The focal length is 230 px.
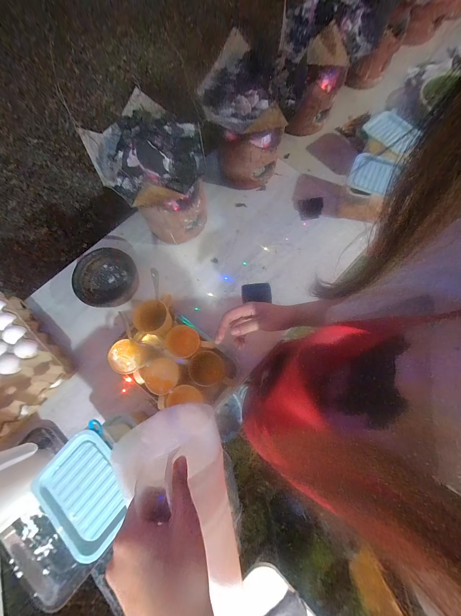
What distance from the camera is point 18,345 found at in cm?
51.4

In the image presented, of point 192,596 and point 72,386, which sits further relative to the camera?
point 72,386

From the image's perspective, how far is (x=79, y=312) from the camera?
638 millimetres

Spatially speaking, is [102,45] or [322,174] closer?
[102,45]

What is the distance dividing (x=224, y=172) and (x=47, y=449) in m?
0.867

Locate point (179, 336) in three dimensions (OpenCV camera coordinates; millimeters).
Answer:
(-123, 68, 546)

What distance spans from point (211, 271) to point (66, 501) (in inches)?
21.59

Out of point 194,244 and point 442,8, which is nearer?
point 194,244

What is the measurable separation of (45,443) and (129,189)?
621 millimetres

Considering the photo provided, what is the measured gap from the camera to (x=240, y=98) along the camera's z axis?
50.6 cm

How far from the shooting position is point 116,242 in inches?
26.68

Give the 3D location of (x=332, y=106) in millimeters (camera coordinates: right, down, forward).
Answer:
(349, -684, 770)

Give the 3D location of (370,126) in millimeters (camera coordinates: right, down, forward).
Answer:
(406, -526, 655)

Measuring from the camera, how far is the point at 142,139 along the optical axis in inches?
16.34

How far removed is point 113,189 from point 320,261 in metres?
0.560

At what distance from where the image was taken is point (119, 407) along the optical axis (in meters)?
0.566

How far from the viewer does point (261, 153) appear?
0.619 metres

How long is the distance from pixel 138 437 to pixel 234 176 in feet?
2.321

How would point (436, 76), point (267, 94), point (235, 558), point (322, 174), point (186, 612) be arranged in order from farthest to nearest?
point (436, 76)
point (322, 174)
point (267, 94)
point (235, 558)
point (186, 612)

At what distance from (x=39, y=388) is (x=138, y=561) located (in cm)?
50.6

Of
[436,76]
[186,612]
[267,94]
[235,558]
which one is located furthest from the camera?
[436,76]

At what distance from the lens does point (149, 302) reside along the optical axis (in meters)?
0.537

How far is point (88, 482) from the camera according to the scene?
1.156 ft
